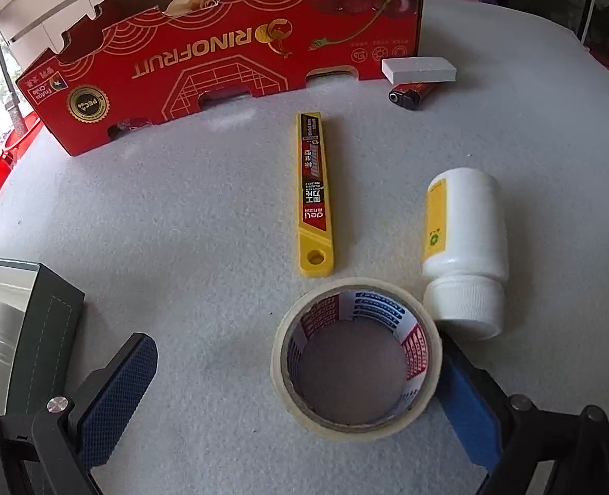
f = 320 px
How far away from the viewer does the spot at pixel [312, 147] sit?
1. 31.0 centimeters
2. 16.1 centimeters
2

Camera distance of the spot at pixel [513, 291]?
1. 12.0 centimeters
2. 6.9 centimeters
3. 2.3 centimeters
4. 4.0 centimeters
1

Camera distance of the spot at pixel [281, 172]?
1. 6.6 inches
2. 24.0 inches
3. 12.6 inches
1

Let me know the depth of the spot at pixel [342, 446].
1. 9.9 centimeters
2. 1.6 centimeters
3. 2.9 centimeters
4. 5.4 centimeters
1

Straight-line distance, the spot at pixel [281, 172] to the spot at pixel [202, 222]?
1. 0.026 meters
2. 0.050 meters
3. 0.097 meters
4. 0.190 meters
2

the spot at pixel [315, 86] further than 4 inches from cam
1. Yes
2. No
1

